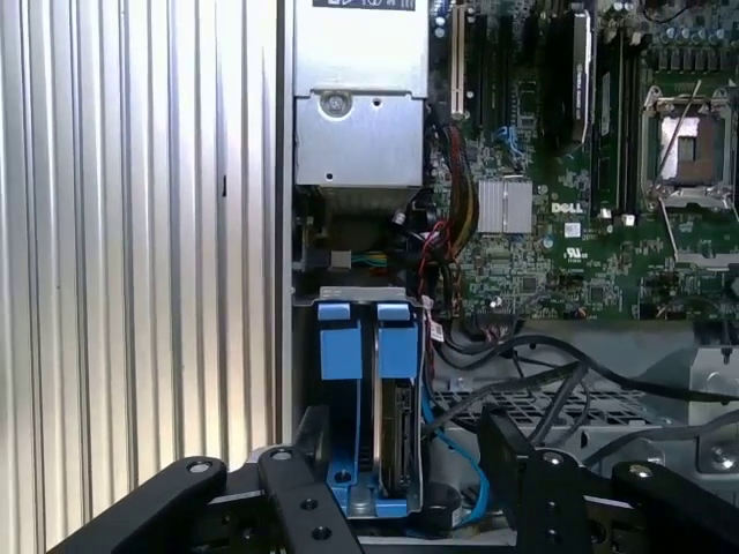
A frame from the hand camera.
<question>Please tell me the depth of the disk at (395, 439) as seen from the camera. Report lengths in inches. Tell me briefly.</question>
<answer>9.6 in.</answer>
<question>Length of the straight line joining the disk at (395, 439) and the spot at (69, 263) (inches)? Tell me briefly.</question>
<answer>approx 12.4 in</answer>
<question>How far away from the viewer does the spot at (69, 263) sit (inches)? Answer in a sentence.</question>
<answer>That's 15.0 in.</answer>
